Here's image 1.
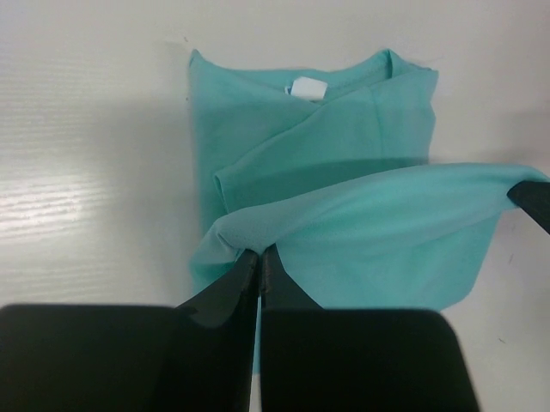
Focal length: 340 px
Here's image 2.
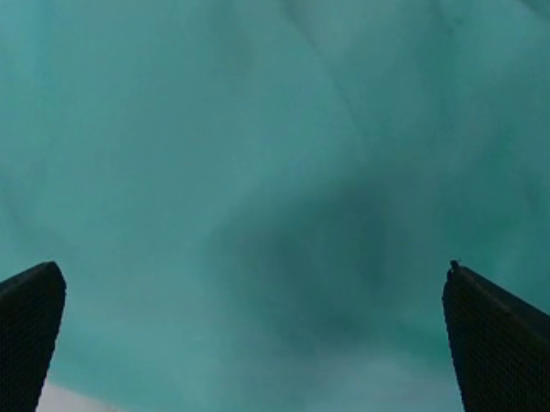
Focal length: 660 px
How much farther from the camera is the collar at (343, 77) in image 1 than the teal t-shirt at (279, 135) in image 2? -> 2.5 inches
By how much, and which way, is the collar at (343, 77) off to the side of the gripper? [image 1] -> right: 2.3 inches
